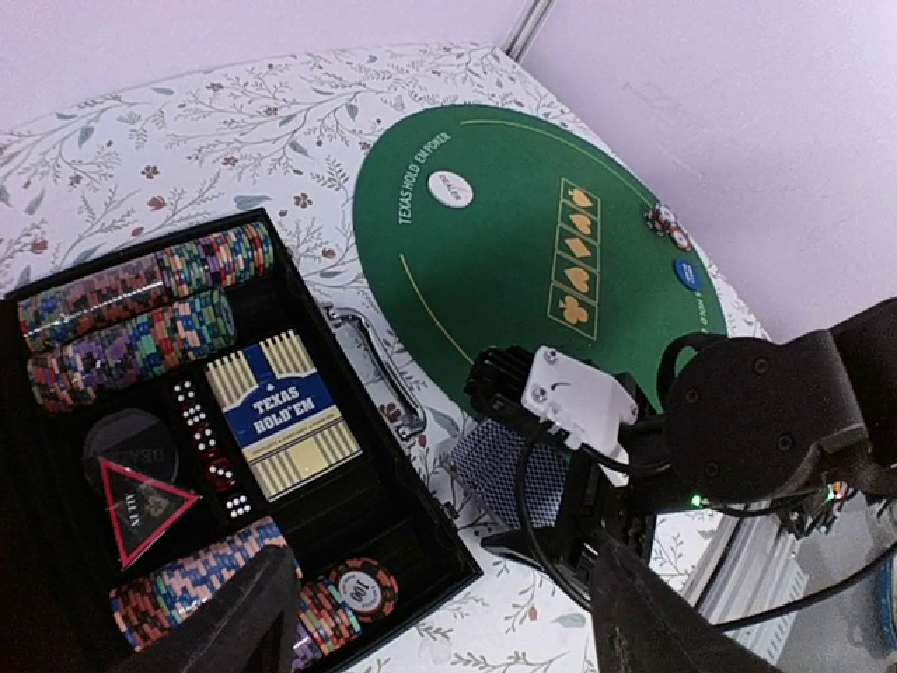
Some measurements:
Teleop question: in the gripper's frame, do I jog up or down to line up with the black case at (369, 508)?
Down
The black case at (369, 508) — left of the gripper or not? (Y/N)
Y
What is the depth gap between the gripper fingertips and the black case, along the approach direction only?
About 14.3 cm
